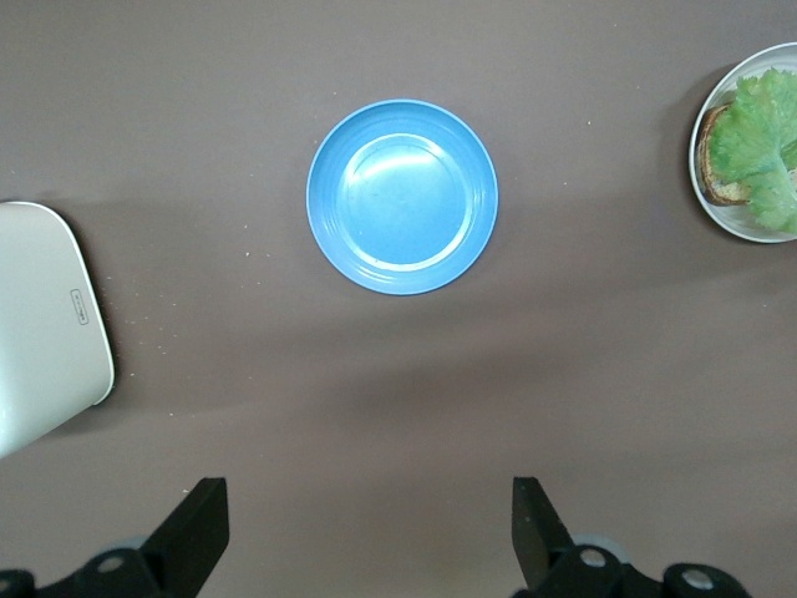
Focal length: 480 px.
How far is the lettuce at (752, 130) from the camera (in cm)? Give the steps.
True span: about 12.9 cm
Edges: (752, 77), (752, 212)
Apparent span = 212 - 77 = 135 px
Depth = focal length * true span / apparent span = 480 * 12.9 / 135 = 45.9 cm
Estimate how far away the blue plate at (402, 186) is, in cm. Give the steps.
True span: about 19.9 cm
Edges: (402, 100), (402, 294)
Apparent span = 294 - 100 = 194 px
Depth = focal length * true span / apparent span = 480 * 19.9 / 194 = 49.2 cm
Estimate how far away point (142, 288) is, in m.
0.54
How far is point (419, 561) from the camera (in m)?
0.61
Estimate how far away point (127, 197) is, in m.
0.52
